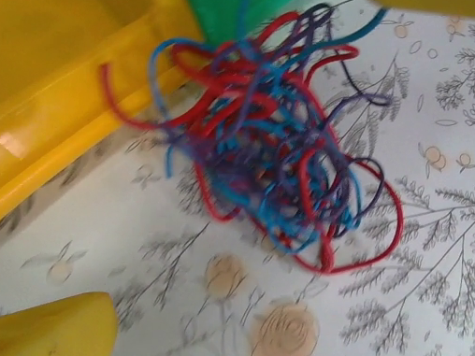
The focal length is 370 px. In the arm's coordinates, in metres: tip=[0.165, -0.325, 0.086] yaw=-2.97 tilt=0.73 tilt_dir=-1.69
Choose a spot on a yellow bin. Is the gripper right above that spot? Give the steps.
Yellow bin: at (70, 9)
Spot straight below the gripper: (254, 288)
Error right in the image ≈ -0.086 m
Error up in the image ≈ 0.123 m
Image right, in the arm's axes = (cos(yaw), sin(yaw)) = (cos(-2.97), sin(-2.97)) = (-0.985, -0.171)
Image up, in the arm's axes = (-sin(yaw), cos(yaw)) = (0.171, -0.985)
Move = error right × image right + error up × image up = -0.086 × (-0.985, -0.171) + 0.123 × (0.171, -0.985) = (0.106, -0.106) m
New position = tip + move = (0.165, -0.325) + (0.106, -0.106) = (0.271, -0.431) m
Length of the move = √(0.106² + (-0.106)²) = 0.150 m
Lined up (within 0.02 m)? 0.150 ≥ 0.02, so no
